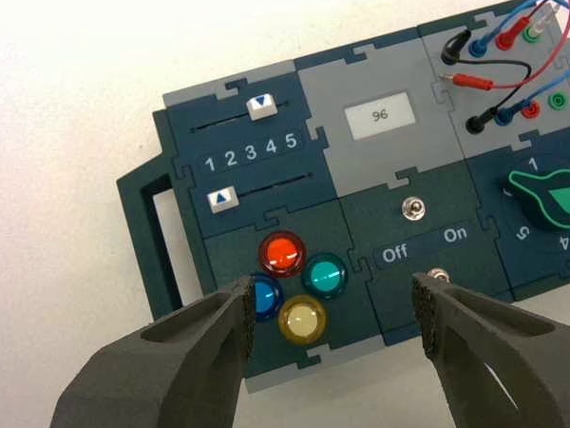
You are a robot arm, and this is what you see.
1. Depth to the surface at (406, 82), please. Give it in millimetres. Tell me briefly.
Approximately 307 millimeters.
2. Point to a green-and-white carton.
I don't see any green-and-white carton in this image.
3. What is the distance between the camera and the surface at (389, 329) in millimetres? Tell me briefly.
About 283 millimeters.
